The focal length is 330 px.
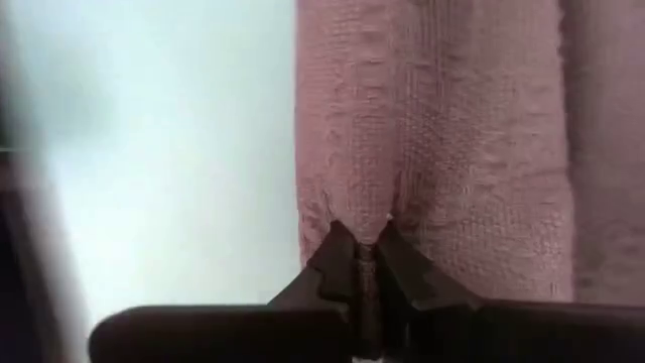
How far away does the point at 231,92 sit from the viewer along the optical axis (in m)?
0.135

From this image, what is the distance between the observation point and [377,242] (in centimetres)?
8.9

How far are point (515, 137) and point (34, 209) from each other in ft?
0.746

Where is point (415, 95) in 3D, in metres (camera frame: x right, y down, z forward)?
(0.034, -0.032, 0.118)

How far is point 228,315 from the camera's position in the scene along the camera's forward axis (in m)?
0.034

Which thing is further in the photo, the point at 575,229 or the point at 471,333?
the point at 575,229

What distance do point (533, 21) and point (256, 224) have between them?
0.428ft

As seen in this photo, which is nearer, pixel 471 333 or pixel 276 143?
pixel 471 333

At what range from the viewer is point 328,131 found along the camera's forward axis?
12.2 cm

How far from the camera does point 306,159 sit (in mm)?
127

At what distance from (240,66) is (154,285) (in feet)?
0.358

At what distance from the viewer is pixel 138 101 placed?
0.145m

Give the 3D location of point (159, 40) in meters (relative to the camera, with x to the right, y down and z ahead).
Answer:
(-0.070, -0.061, 0.139)

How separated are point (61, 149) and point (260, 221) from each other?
10.8cm

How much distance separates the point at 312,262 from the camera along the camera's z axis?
0.076 meters

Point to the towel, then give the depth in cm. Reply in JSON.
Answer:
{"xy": [443, 151], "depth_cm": 12.0}

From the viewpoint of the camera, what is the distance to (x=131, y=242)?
0.505 ft
